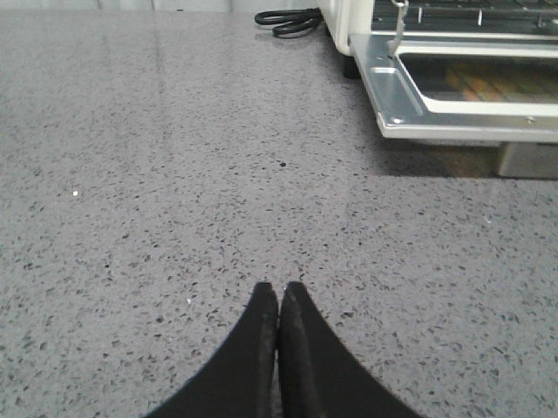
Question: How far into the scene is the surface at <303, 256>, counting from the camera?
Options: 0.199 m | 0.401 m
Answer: 0.199 m

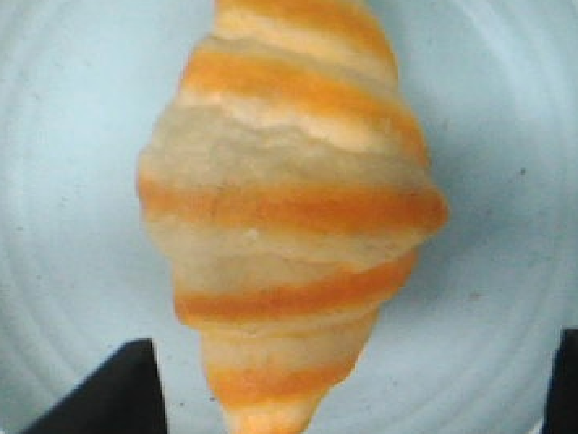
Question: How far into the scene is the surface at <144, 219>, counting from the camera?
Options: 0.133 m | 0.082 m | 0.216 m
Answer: 0.216 m

